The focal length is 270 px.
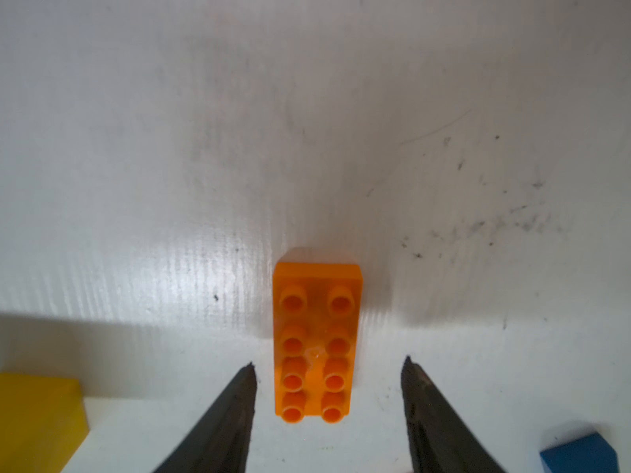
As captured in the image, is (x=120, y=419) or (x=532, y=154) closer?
(x=532, y=154)

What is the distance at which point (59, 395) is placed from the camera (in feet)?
0.360

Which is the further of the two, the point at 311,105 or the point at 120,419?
the point at 120,419

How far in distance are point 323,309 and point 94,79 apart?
96 mm

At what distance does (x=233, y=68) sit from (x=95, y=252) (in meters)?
0.077

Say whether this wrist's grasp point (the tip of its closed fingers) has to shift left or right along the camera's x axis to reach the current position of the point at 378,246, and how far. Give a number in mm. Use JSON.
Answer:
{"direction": "right", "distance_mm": 22}

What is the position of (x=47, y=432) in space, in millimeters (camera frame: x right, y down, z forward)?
(-103, 70, 106)

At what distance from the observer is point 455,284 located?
0.363 feet

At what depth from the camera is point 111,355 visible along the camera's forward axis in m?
0.113

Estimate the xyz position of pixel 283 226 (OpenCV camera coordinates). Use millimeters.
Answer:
(-12, -3, 99)

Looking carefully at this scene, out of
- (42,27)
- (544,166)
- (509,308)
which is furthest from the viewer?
(509,308)

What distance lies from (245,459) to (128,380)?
0.066 m

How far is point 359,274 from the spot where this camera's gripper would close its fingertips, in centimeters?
3.9

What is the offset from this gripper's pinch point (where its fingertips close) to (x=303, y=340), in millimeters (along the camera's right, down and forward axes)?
(-7, -16, -3)

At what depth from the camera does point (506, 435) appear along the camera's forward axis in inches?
5.56

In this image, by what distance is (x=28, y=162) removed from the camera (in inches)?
3.37

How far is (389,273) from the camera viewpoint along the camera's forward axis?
0.353 feet

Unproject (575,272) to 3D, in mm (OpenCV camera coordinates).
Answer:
(113, 15, 111)

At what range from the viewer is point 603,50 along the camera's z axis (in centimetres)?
8.4

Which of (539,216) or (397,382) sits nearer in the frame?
(539,216)

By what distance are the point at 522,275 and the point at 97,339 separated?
178 mm

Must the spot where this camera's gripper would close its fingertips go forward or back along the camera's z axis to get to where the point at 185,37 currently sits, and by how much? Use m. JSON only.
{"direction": "back", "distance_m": 0.018}

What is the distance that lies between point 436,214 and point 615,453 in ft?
0.522

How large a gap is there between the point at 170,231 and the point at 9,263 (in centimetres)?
5.7

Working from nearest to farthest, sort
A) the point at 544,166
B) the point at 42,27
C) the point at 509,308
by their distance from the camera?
1. the point at 42,27
2. the point at 544,166
3. the point at 509,308

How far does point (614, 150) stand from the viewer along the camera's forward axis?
9.5 centimetres

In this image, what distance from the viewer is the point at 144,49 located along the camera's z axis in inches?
3.07
